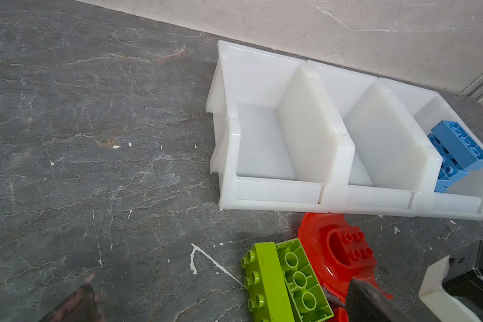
gripper tip distance to the blue plastic studded brick at (466, 152) - 37.6 centimetres
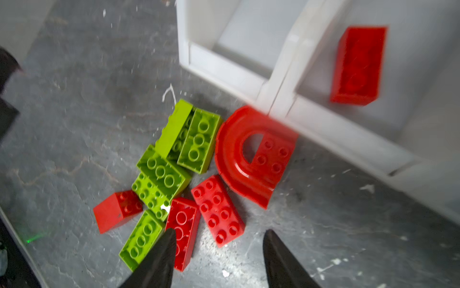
gripper tip distance to the red arch at (253, 179) - 8.6 centimetres
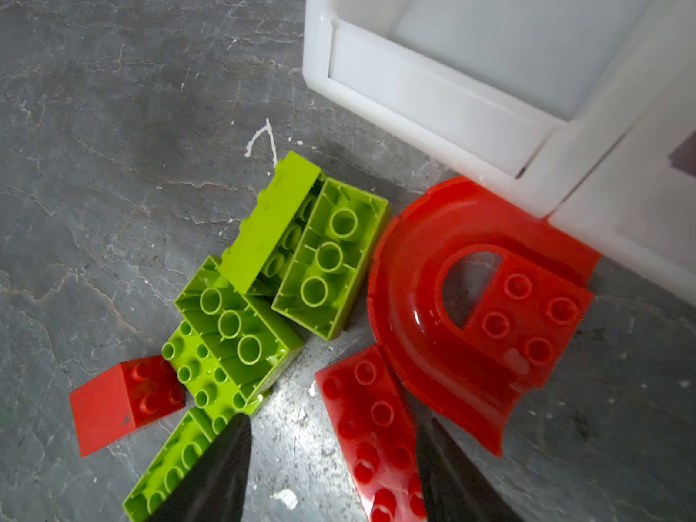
gripper tip distance to the studs-up red brick at (136, 392) - 11.4 centimetres
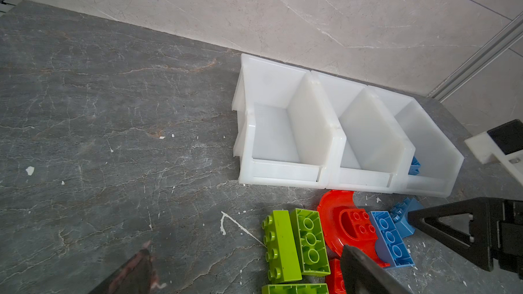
gripper tip distance to the blue plastic studded brick at (392, 251) - 23.8 centimetres
